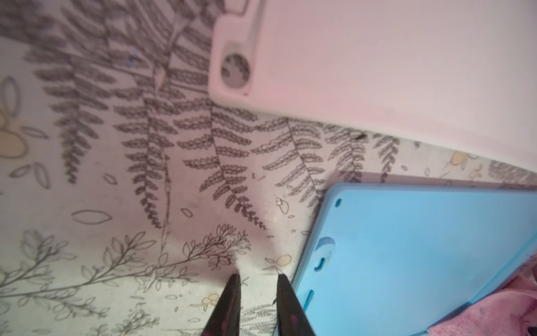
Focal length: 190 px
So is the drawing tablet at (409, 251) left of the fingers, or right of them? right
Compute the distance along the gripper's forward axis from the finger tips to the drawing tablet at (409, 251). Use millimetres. 27
